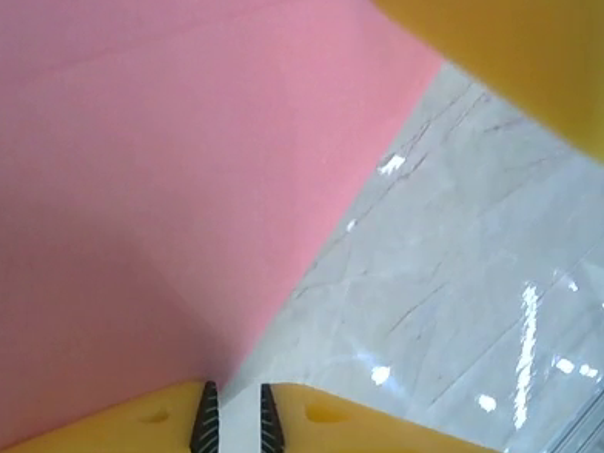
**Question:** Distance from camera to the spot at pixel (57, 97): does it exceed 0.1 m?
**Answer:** No.

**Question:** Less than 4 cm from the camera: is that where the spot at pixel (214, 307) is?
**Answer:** No.

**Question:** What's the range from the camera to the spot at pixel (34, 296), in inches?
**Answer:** Approximately 2.5 in.

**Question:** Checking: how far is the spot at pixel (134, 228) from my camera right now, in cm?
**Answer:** Approximately 7.0 cm.

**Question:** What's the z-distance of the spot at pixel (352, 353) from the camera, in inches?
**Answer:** Approximately 4.7 in.

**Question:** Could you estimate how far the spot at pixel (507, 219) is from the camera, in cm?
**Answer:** Approximately 14.2 cm.

